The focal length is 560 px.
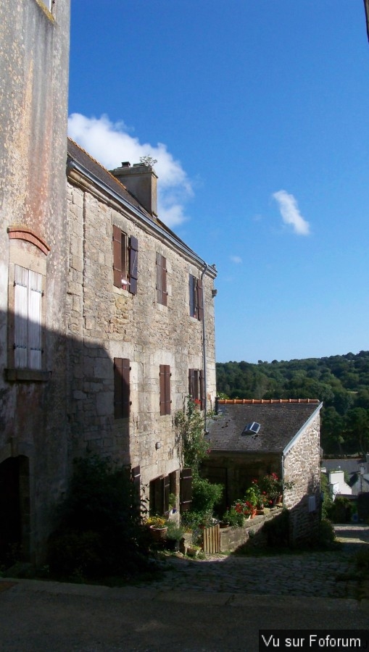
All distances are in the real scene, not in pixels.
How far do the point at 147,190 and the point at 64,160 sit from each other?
5.57 meters

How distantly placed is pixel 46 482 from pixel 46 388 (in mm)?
1277

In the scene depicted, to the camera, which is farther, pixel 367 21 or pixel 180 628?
pixel 367 21

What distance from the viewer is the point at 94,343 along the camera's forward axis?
945cm

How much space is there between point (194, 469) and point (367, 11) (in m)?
10.1

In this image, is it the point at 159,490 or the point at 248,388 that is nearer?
the point at 159,490

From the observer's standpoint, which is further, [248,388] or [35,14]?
[248,388]

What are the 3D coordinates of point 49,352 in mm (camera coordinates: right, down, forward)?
(-1898, 372, 7918)

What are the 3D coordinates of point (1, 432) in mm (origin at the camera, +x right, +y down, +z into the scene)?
(-2160, 1251, 6625)

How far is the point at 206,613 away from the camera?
5.00m

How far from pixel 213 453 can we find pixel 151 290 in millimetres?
4735

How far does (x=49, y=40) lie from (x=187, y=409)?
8665mm

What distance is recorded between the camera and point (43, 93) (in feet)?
26.3

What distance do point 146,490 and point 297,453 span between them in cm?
489

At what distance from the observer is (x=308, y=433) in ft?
49.9

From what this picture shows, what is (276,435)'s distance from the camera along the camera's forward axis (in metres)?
14.3

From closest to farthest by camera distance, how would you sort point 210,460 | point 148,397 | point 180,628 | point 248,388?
point 180,628
point 148,397
point 210,460
point 248,388

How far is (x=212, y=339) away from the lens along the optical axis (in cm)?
1638

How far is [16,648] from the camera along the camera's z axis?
4.24m

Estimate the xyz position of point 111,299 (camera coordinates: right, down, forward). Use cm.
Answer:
(-132, -48, 1014)

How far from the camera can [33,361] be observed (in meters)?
7.44

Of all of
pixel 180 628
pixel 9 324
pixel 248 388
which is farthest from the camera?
pixel 248 388

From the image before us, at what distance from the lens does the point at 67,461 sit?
8344 millimetres
